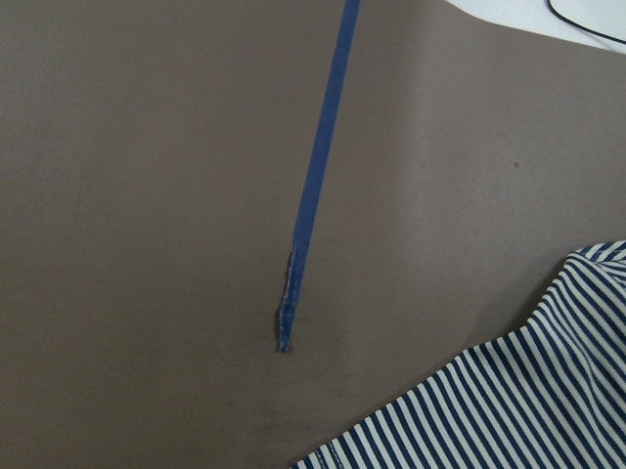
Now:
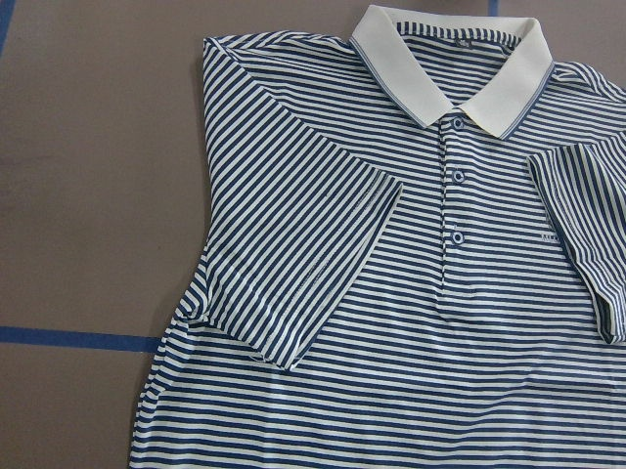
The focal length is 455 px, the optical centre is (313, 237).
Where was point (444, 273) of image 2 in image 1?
out of view
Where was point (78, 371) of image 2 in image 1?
out of view
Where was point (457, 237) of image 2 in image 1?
out of view
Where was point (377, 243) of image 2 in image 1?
out of view
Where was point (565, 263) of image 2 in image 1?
out of view
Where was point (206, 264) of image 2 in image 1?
out of view
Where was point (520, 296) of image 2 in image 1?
out of view
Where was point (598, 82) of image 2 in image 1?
out of view
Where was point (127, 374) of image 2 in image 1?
out of view
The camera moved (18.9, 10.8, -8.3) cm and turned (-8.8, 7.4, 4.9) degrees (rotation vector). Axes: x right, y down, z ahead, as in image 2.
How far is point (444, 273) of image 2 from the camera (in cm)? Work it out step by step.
In image 1: out of view, so can't triangulate
Depth ≈ 34.9 cm
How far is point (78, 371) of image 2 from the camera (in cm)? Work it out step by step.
In image 1: out of view, so can't triangulate
Depth ≈ 29.1 cm
